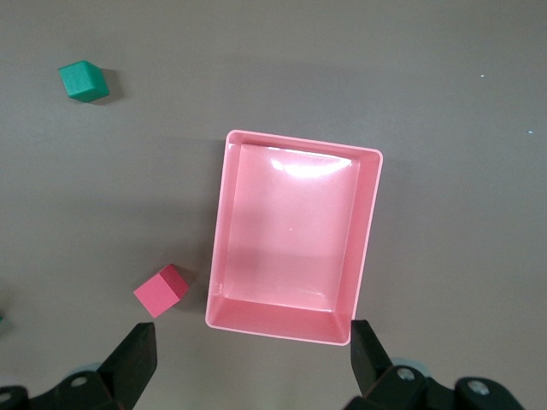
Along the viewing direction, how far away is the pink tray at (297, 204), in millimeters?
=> 606 millimeters.
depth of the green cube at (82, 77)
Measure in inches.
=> 21.4 inches.
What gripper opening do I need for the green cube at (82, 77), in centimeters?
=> 6.4 centimeters.
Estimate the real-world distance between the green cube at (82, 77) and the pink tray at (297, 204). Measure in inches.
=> 16.6 inches.
